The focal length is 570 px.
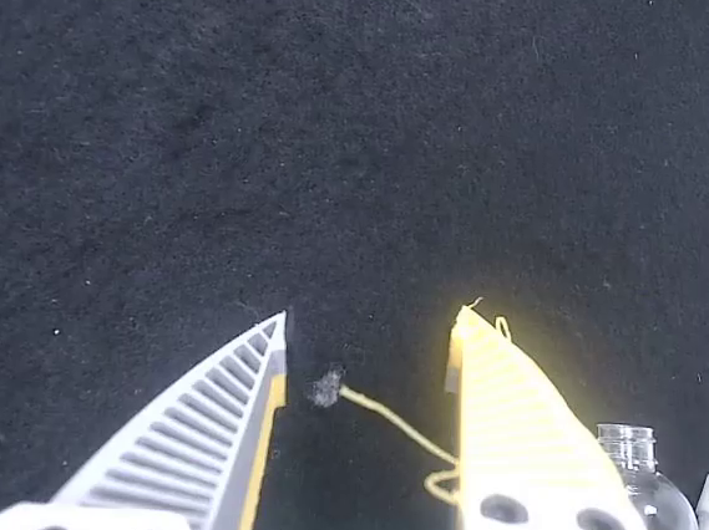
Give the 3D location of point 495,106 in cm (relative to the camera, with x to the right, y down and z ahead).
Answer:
(5.7, -6.5, 22.9)

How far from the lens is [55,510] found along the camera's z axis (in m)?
0.071

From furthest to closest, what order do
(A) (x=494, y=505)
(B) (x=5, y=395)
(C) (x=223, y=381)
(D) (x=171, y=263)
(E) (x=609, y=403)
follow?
(E) (x=609, y=403) > (D) (x=171, y=263) > (B) (x=5, y=395) > (C) (x=223, y=381) > (A) (x=494, y=505)

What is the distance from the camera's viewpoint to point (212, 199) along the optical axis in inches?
6.91

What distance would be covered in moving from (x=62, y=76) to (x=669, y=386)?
0.251 m

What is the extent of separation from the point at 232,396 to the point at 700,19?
0.323 metres

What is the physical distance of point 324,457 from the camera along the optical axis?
176 mm

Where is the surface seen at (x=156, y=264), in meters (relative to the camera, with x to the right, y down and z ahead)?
(-0.058, 0.000, 0.165)

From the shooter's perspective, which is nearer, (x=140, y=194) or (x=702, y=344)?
(x=140, y=194)

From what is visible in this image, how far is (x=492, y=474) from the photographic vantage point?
85 millimetres

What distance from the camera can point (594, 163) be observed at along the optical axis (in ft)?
0.807

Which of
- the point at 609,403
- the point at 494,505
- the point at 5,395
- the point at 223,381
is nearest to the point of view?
the point at 494,505

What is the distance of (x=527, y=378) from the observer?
0.353 ft

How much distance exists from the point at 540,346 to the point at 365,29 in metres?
0.136

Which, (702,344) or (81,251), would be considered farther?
(702,344)

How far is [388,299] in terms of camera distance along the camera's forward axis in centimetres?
19.4

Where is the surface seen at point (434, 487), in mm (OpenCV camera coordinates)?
(26, 73, 189)

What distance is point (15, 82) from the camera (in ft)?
0.524

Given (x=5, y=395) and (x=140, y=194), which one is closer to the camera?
(x=5, y=395)

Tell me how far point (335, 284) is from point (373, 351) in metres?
0.026

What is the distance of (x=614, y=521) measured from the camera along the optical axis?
0.075 meters

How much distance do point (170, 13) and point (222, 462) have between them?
15.1 cm

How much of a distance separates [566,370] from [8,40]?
0.216 metres
